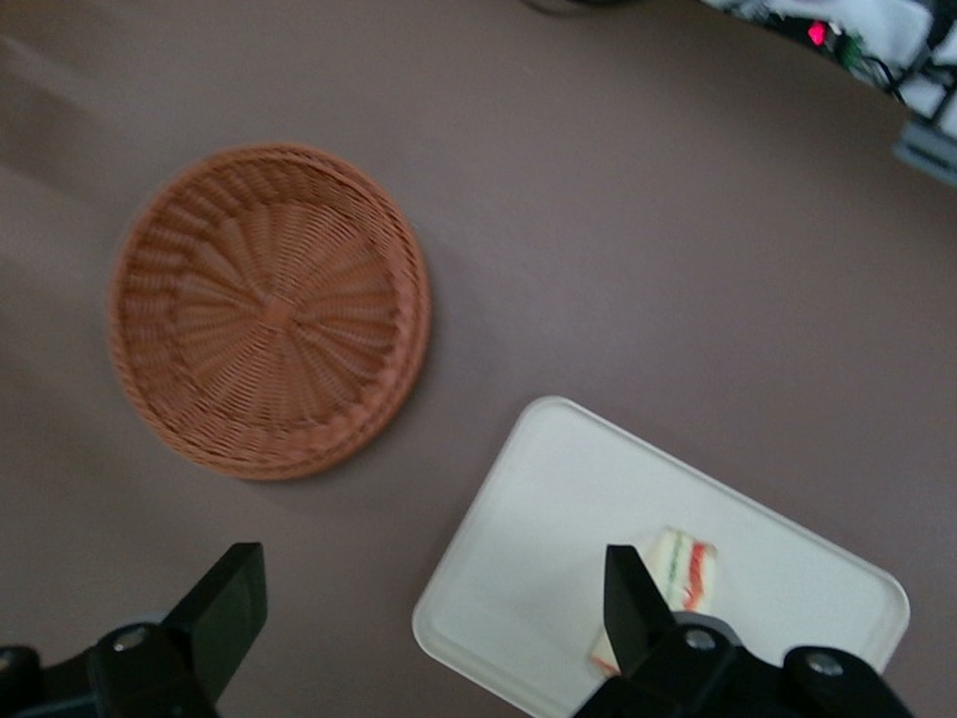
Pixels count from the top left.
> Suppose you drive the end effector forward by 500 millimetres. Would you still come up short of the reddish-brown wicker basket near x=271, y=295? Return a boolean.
False
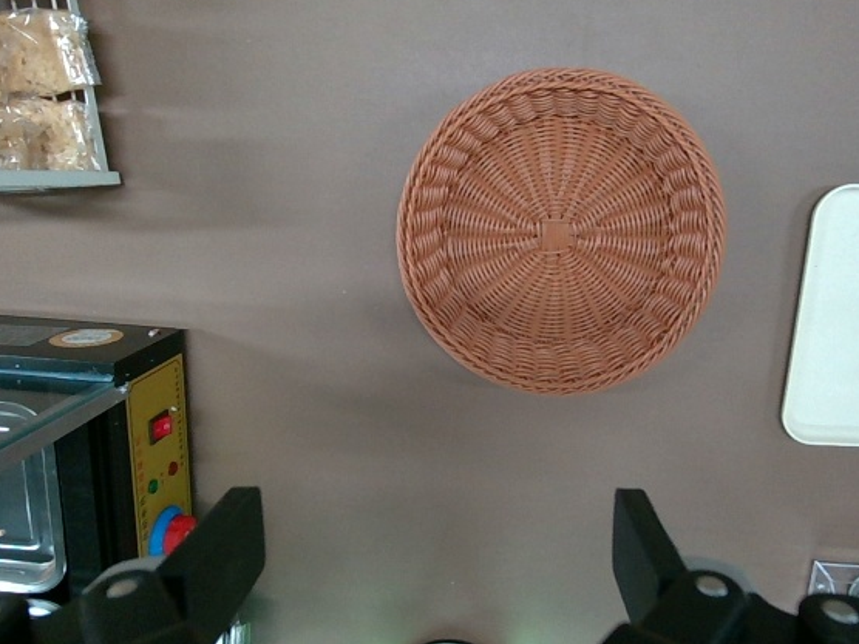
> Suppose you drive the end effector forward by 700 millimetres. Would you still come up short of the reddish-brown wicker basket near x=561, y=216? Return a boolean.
False
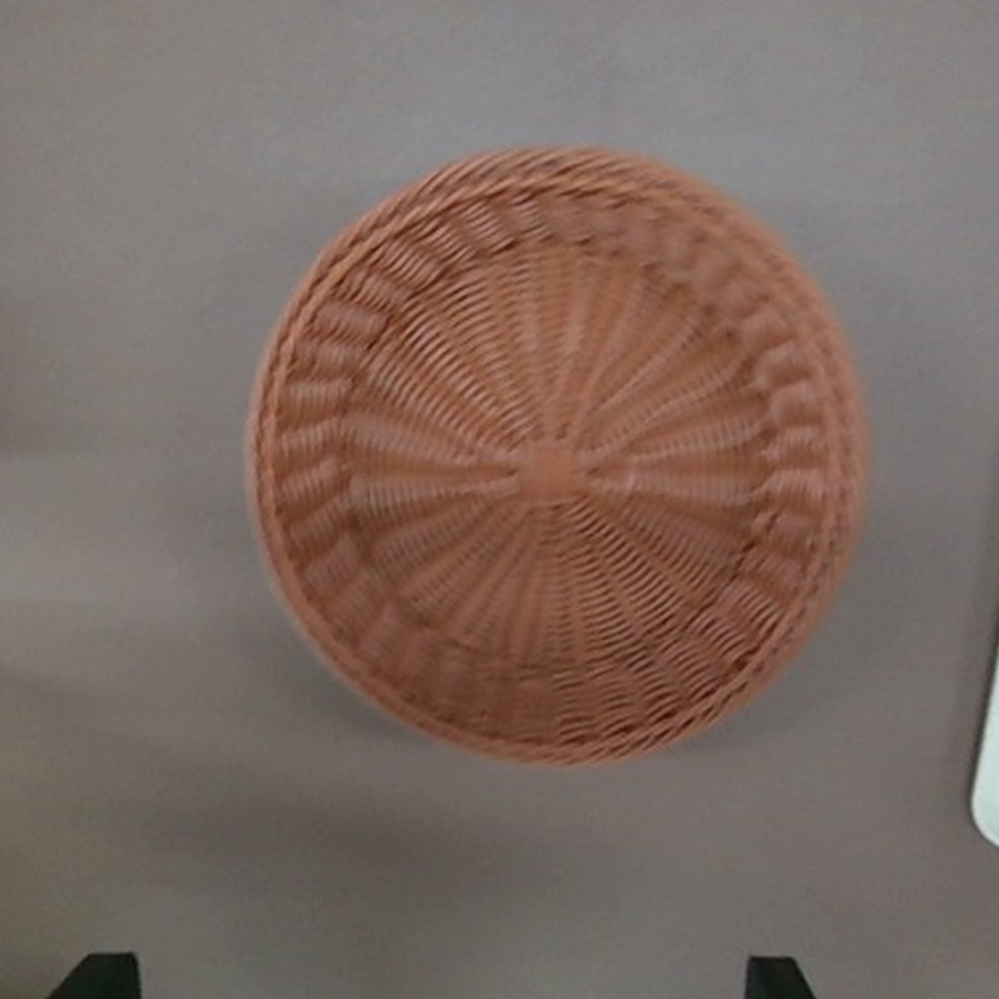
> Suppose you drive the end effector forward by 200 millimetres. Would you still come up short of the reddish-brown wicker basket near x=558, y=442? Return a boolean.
True
